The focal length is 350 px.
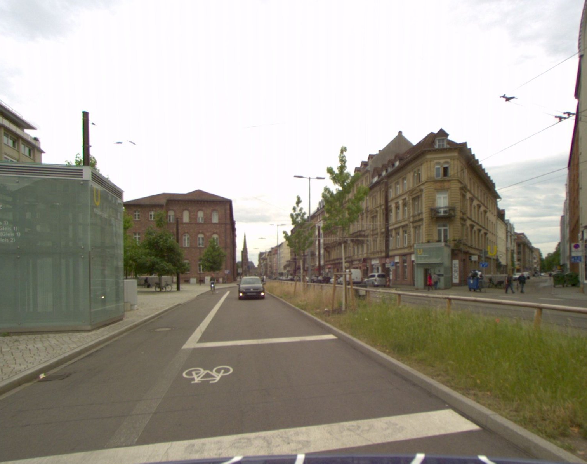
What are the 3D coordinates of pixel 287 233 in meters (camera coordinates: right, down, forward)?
(-0.33, 0.20, 21.39)

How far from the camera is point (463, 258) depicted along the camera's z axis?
128ft

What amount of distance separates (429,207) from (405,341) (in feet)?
121

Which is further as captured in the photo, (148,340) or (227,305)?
(227,305)

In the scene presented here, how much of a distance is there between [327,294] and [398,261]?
116 feet

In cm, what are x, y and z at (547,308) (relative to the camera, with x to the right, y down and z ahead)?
(1112, 336, 1489)

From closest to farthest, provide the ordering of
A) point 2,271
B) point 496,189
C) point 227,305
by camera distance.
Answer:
point 2,271 < point 227,305 < point 496,189

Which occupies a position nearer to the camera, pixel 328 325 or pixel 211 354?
pixel 211 354

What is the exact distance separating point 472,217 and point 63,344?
48407 mm

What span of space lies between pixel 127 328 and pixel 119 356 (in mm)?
3573

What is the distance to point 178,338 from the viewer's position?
31.1 feet

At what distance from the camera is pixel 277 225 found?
50529mm

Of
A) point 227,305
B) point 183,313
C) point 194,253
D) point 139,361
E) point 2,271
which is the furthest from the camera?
point 194,253

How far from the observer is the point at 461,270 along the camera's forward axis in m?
38.9

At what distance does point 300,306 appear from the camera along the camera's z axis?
1498cm

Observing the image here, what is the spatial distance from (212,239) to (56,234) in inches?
1917

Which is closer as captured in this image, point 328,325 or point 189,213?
point 328,325

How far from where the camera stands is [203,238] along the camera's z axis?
253 feet

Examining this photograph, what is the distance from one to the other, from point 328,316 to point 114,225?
25.0 feet

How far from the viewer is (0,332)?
8850 mm

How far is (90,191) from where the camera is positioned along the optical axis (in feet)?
32.2

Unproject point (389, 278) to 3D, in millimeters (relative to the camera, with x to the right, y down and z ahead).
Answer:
(11387, 5633, 41091)

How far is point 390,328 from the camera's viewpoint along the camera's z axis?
7272mm
